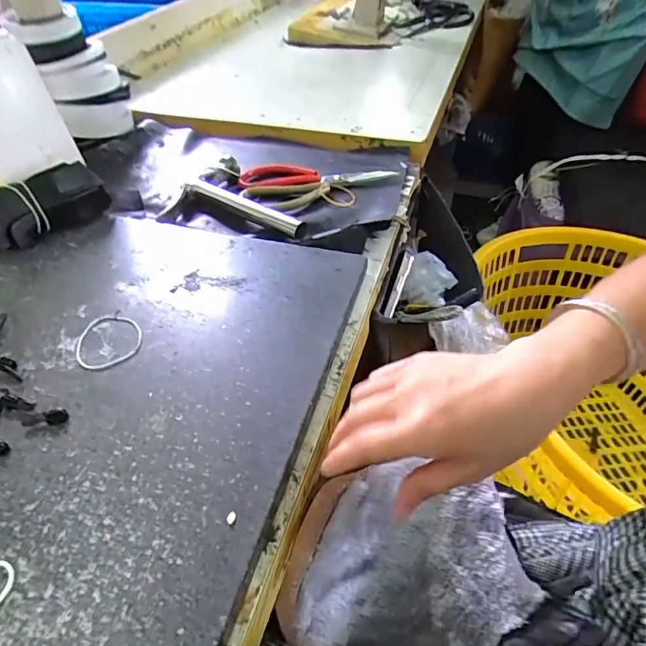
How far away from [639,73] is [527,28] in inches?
13.77

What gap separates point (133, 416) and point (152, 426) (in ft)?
0.055

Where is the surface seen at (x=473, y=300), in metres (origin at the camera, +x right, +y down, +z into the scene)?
(0.163, -0.024, 0.497)

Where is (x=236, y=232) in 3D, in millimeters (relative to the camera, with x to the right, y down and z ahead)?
(-97, -101, 512)

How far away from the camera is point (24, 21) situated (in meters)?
0.610

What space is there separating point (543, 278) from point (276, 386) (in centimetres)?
79.2

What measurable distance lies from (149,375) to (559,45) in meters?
1.485

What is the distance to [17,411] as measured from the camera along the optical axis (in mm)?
317

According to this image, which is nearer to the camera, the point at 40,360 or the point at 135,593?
the point at 135,593

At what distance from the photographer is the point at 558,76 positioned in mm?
1280

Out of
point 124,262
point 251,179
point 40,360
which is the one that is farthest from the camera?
point 251,179

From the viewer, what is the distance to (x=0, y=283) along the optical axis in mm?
424

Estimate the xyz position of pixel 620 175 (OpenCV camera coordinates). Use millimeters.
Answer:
(730, -363, 1129)

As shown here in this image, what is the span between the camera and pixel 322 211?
52.5cm

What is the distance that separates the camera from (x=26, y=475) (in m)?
0.285

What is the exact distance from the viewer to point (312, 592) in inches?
12.00

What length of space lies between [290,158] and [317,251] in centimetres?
27.1

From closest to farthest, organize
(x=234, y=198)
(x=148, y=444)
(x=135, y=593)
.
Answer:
(x=135, y=593) < (x=148, y=444) < (x=234, y=198)

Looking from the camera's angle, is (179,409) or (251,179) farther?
(251,179)

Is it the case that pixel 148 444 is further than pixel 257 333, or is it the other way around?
pixel 257 333

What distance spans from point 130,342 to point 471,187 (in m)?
1.958

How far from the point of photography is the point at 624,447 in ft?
2.874

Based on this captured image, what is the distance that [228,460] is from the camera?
0.948ft
